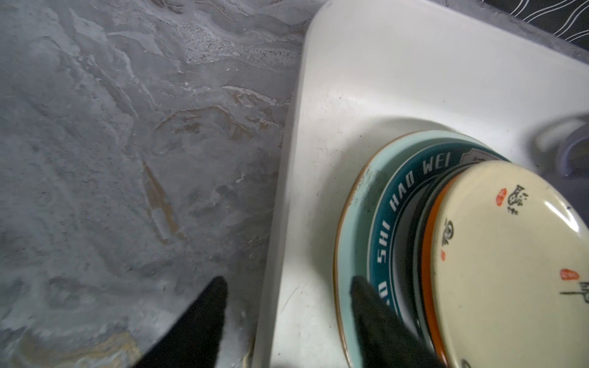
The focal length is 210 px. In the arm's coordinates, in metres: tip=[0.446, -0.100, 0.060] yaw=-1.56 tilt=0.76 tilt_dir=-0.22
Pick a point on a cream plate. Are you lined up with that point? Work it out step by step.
Cream plate: pixel (510, 254)
Going straight down, the gripper lands at: (281, 283)
Offset right in the picture ≈ 0.173 m
Offset up in the picture ≈ 0.009 m
Picture right, in the arm's axes = (cos(yaw), sin(yaw)) = (cos(-1.56), sin(-1.56)) = (0.011, -1.000)
Picture up, in the arm's axes = (-sin(yaw), cos(yaw)) = (1.000, 0.011)
Move = offset right × picture right + offset up × picture up = 0.173 × (0.011, -1.000) + 0.009 × (1.000, 0.011) = (0.011, -0.173) m
Goal = tip + move = (0.446, -0.100) + (0.011, -0.173) = (0.457, -0.273) m
Distance to move = √(0.011² + (-0.173)²) = 0.173 m
Lined up (within 0.02 m)? 0.173 ≥ 0.02, so no
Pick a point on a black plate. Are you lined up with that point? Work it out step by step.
Black plate: pixel (409, 223)
Going straight down, the gripper lands at: (281, 283)
Offset right in the picture ≈ 0.088 m
Offset up in the picture ≈ 0.030 m
Picture right, in the arm's axes = (cos(yaw), sin(yaw)) = (cos(-1.56), sin(-1.56)) = (0.011, -1.000)
Picture up, in the arm's axes = (-sin(yaw), cos(yaw)) = (1.000, 0.011)
Move = offset right × picture right + offset up × picture up = 0.088 × (0.011, -1.000) + 0.030 × (1.000, 0.011) = (0.031, -0.088) m
Goal = tip + move = (0.446, -0.100) + (0.031, -0.088) = (0.477, -0.188) m
Distance to move = √(0.031² + (-0.088)²) = 0.093 m
Lined up (within 0.02 m)? 0.093 ≥ 0.02, so no
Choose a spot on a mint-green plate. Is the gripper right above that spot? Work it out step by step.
Mint-green plate: pixel (352, 229)
Going straight down, the gripper lands at: (281, 283)
Offset right in the picture ≈ 0.041 m
Offset up in the picture ≈ 0.027 m
Picture right, in the arm's axes = (cos(yaw), sin(yaw)) = (cos(-1.56), sin(-1.56)) = (0.011, -1.000)
Picture up, in the arm's axes = (-sin(yaw), cos(yaw)) = (1.000, 0.011)
Move = offset right × picture right + offset up × picture up = 0.041 × (0.011, -1.000) + 0.027 × (1.000, 0.011) = (0.027, -0.041) m
Goal = tip + move = (0.446, -0.100) + (0.027, -0.041) = (0.473, -0.141) m
Distance to move = √(0.027² + (-0.041)²) = 0.049 m
Lined up (within 0.02 m)? 0.049 ≥ 0.02, so no
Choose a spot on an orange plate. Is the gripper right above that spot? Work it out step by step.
Orange plate: pixel (430, 232)
Going straight down, the gripper lands at: (281, 283)
Offset right in the picture ≈ 0.092 m
Offset up in the picture ≈ 0.025 m
Picture right, in the arm's axes = (cos(yaw), sin(yaw)) = (cos(-1.56), sin(-1.56)) = (0.011, -1.000)
Picture up, in the arm's axes = (-sin(yaw), cos(yaw)) = (1.000, 0.011)
Move = offset right × picture right + offset up × picture up = 0.092 × (0.011, -1.000) + 0.025 × (1.000, 0.011) = (0.026, -0.092) m
Goal = tip + move = (0.446, -0.100) + (0.026, -0.092) = (0.472, -0.192) m
Distance to move = √(0.026² + (-0.092)²) = 0.096 m
Lined up (within 0.02 m)? 0.096 ≥ 0.02, so no
